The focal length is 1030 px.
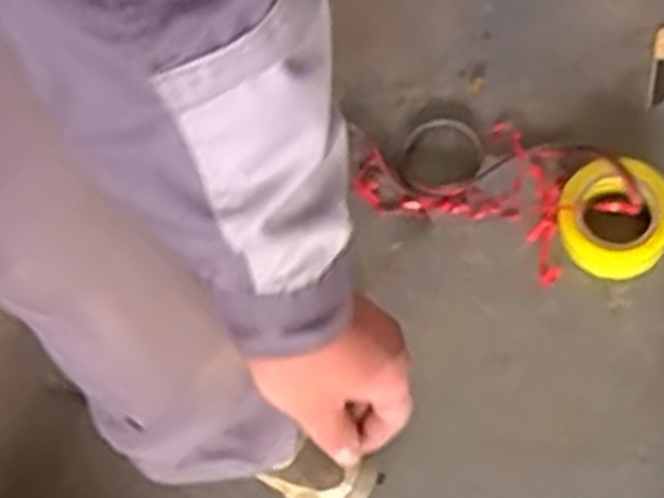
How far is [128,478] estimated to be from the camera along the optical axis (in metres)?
1.049

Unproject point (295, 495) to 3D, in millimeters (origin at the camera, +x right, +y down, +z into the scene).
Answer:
(-28, 225, 969)

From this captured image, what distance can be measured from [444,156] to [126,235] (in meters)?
0.545

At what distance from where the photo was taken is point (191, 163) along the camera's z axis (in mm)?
447

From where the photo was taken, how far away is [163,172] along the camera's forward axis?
45.2cm

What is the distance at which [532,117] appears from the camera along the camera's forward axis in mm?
1069

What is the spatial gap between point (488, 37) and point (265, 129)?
718 millimetres

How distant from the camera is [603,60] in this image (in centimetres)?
108.5

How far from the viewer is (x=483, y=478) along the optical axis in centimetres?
97.7

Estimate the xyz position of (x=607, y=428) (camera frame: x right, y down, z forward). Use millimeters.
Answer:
(265, 173, 962)

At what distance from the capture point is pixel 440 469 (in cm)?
98.9

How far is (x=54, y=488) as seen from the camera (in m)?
1.053

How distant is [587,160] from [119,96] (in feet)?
2.308

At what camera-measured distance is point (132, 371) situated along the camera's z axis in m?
0.680

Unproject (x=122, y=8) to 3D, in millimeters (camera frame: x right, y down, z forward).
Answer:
(-71, -84, 381)
